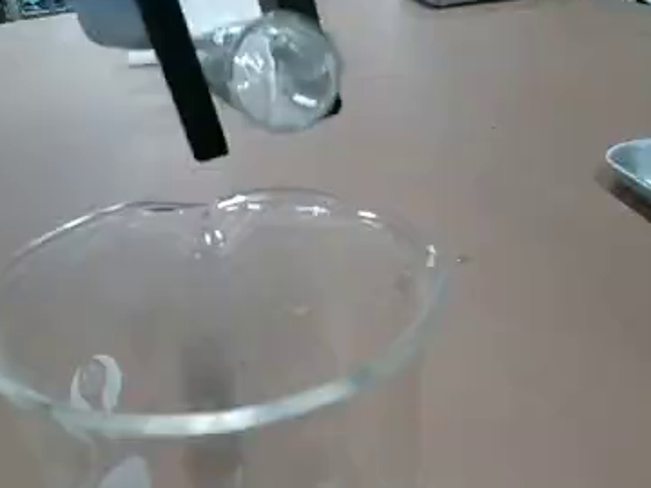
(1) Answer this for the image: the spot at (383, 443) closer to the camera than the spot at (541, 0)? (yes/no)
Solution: Yes.
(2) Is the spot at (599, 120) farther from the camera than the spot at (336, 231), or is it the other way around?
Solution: spot at (599, 120)
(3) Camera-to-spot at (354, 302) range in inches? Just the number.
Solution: 6.0
